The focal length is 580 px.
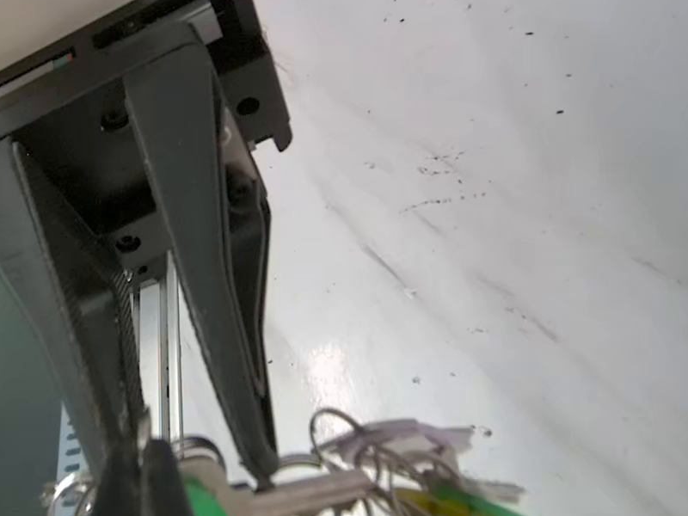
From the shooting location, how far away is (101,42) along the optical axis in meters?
0.137

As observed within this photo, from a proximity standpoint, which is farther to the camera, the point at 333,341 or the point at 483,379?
the point at 333,341

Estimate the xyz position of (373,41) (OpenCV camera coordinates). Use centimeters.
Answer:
(2.2, -15.4, 45.4)

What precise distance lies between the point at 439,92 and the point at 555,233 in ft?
0.371

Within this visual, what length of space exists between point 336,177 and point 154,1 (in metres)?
0.295

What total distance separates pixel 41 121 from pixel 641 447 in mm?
292

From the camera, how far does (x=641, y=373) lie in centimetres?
33.2

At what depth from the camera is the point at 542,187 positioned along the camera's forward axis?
373 mm

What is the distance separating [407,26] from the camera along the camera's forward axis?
446mm

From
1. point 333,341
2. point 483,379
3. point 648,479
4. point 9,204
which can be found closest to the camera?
point 9,204

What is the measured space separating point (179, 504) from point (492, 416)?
11.20 inches

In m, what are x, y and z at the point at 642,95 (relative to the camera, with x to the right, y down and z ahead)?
(0.148, -0.085, 0.368)

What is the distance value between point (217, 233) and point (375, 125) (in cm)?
32.8

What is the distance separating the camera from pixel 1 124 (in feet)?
0.405

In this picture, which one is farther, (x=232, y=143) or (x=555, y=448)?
(x=555, y=448)

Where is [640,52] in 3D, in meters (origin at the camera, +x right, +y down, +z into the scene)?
(0.152, -0.108, 0.375)

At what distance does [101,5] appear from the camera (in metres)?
0.148

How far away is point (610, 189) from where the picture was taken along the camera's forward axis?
36.0 centimetres

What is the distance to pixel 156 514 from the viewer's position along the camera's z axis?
0.078m

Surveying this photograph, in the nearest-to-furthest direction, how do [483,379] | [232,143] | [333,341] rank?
1. [232,143]
2. [483,379]
3. [333,341]

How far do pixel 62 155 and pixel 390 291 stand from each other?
27.5 centimetres

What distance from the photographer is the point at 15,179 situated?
0.117 metres

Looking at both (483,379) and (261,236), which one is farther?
(483,379)
